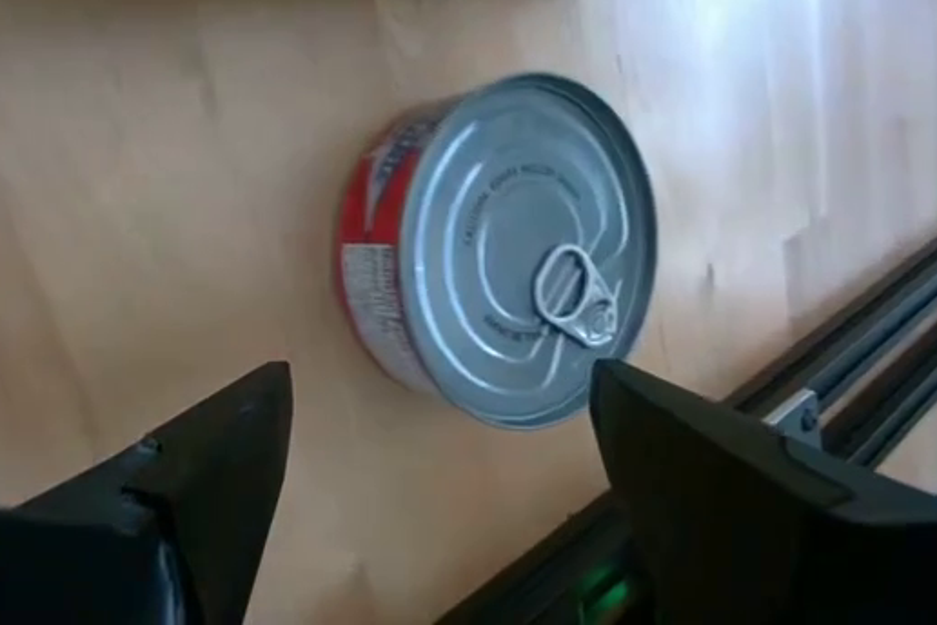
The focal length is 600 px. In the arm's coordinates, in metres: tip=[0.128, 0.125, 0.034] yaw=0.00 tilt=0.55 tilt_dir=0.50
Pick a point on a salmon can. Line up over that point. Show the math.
Salmon can: pixel (498, 244)
Spot straight below the gripper: (327, 351)
Offset right in the picture ≈ 0.031 m
Offset up in the picture ≈ 0.028 m
Picture right, in the arm's axes = (cos(yaw), sin(yaw)) = (cos(0.00), sin(0.00)) = (1.000, 0.000)
Picture up, in the arm's axes = (-sin(yaw), cos(yaw)) = (0.000, 1.000)
Move = offset right × picture right + offset up × picture up = 0.031 × (1.000, 0.000) + 0.028 × (0.000, 1.000) = (0.031, 0.028) m
New position = tip + move = (0.128, 0.125) + (0.031, 0.028) = (0.159, 0.153) m
Distance to move = √(0.031² + 0.028²) = 0.042 m
Lined up to begin with (within 0.02 m)? 0.042 ≥ 0.02, so no
